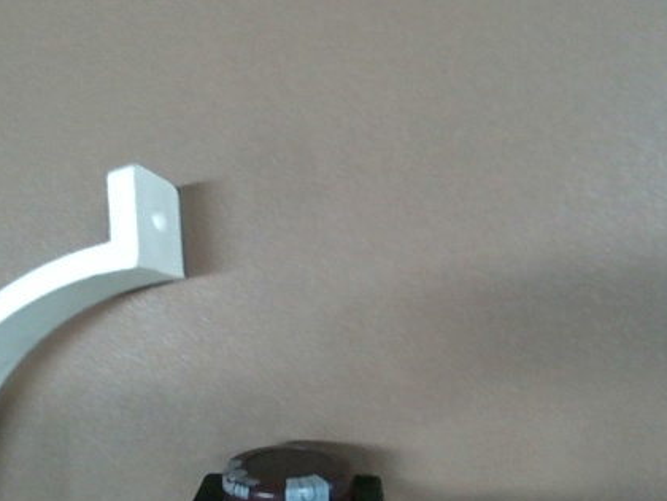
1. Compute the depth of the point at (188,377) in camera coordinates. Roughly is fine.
0.16 metres
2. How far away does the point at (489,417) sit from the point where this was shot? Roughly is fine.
0.15 metres
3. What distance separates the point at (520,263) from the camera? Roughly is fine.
0.15 metres
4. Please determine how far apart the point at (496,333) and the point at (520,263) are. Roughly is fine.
0.02 metres
